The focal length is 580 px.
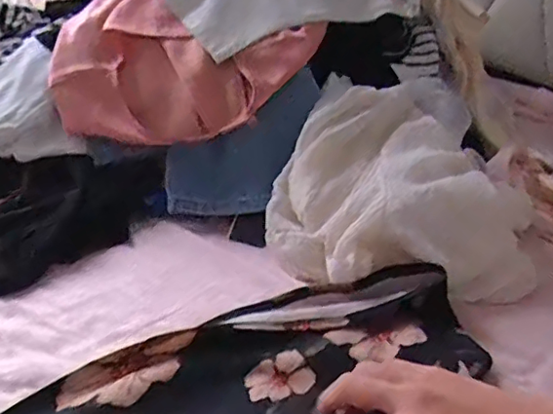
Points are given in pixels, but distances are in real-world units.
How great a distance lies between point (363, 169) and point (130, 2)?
38.9cm

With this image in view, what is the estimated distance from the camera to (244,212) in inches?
28.19

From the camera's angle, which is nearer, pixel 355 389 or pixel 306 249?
pixel 355 389

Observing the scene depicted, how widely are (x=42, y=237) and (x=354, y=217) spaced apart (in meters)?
0.342

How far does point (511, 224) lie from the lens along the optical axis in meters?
0.688

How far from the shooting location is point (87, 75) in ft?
2.476

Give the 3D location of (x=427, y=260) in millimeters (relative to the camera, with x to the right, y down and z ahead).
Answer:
(157, 56, 593)

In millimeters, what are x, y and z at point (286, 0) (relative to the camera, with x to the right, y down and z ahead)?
(14, -279, 784)

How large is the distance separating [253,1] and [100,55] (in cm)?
20.9

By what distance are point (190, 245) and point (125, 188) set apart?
0.116 m

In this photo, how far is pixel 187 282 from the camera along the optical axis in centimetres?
63.0

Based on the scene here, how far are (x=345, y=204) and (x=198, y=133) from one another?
220 mm

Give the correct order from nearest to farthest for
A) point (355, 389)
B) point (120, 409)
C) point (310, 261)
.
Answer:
point (355, 389) < point (120, 409) < point (310, 261)

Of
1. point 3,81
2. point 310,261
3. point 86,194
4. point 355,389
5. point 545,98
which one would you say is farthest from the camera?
point 545,98

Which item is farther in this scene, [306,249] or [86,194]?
[86,194]

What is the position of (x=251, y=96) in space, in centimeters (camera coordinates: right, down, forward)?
(-3.1, -13.7, 72.8)

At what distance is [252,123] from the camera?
72.7 centimetres

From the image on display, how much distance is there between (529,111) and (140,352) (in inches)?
41.42

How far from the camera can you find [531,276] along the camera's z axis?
0.629 metres

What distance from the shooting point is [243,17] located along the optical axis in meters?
0.760

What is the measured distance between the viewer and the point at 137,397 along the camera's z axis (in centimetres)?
46.0

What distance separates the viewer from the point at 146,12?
810 mm

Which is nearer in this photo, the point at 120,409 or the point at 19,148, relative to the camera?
the point at 120,409
